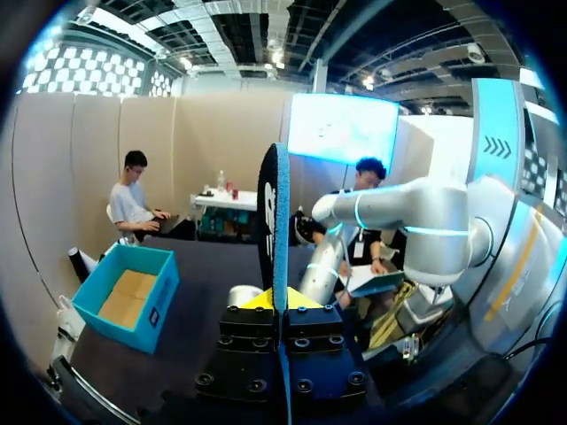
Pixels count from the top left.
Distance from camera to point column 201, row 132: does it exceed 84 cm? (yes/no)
Yes.

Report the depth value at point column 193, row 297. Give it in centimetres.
60.5 cm.

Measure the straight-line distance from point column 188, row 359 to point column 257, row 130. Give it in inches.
86.1 in.

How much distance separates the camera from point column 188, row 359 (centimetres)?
36.9 cm.

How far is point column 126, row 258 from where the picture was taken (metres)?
0.591 m.

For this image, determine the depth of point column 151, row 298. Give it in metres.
0.413 m.

